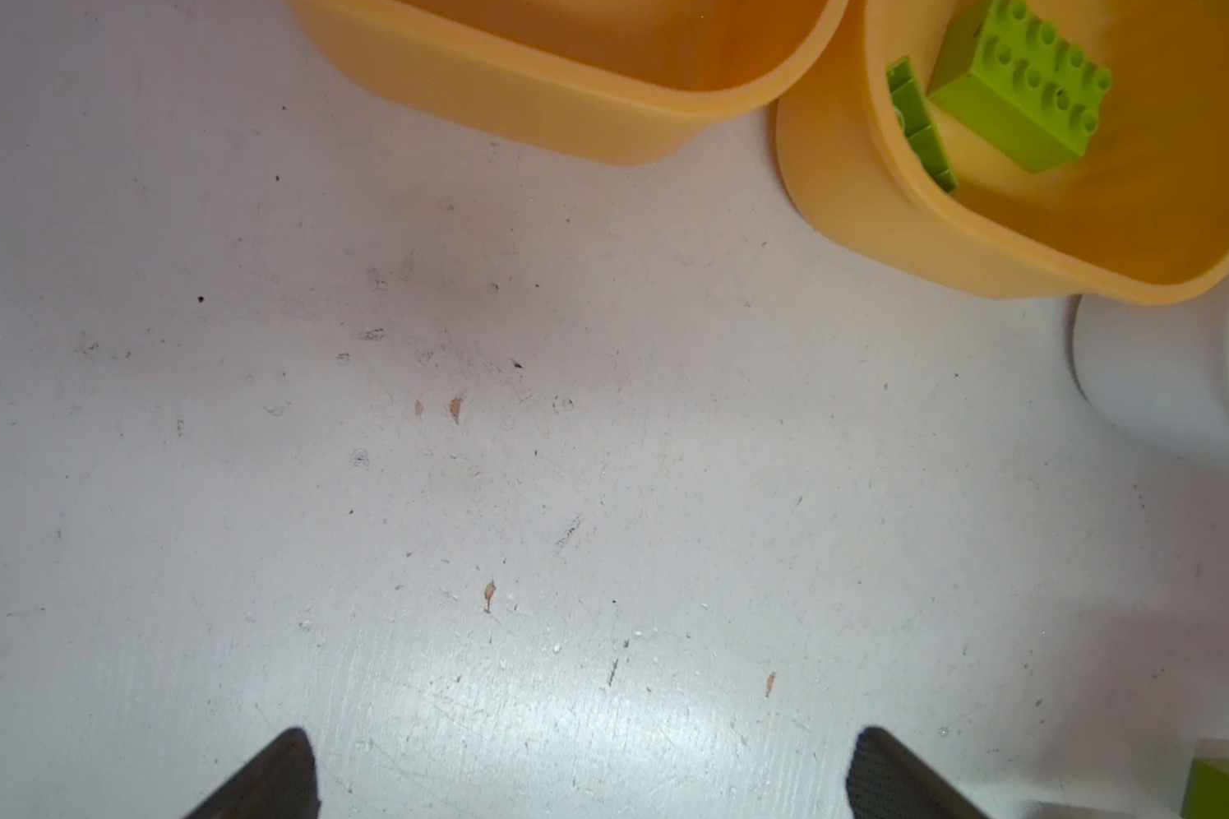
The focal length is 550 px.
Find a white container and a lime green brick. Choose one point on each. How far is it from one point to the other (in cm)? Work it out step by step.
White container: pixel (1167, 364), depth ≈ 21.0 cm
Lime green brick: pixel (1019, 83), depth ≈ 20.4 cm
Offset in the image plane ≈ 11.4 cm
Depth offset = 21.0 - 20.4 = 0.6 cm
Distance = sqrt(offset in the image plane^2 + depth offset^2) = sqrt(11.4^2 + 0.6^2) = 11.4 cm
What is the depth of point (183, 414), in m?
0.17
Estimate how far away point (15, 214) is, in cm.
15.9
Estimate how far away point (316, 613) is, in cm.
18.7
